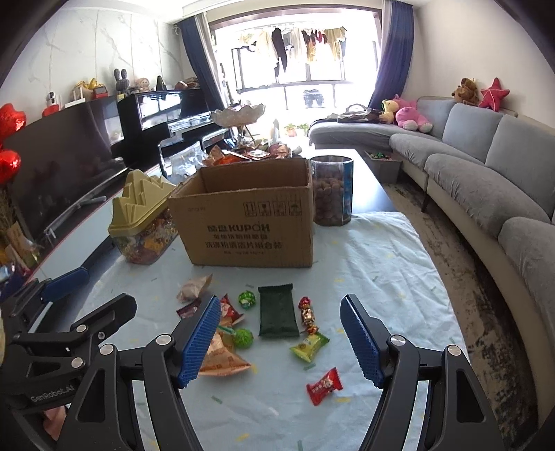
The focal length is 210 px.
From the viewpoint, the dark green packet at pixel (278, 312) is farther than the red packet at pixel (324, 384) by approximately 9.6 cm.
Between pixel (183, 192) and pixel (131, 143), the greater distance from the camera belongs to pixel (131, 143).
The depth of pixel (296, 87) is 338.4 cm.
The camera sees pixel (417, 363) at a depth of 5.7 cm.
